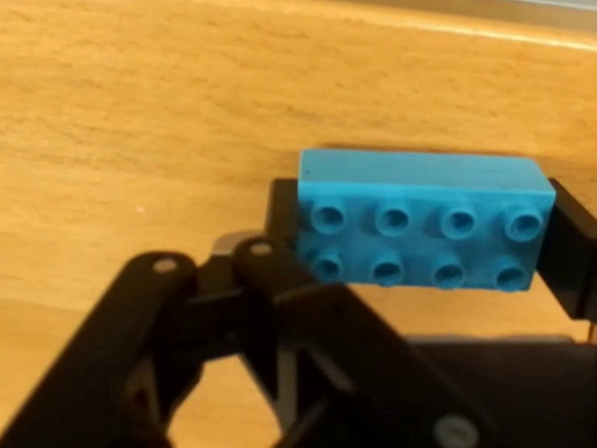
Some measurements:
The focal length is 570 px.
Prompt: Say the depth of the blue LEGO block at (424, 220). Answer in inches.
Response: 5.8

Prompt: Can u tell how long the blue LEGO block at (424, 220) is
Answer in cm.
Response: 6.4

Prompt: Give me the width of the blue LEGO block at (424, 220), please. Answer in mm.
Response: 37

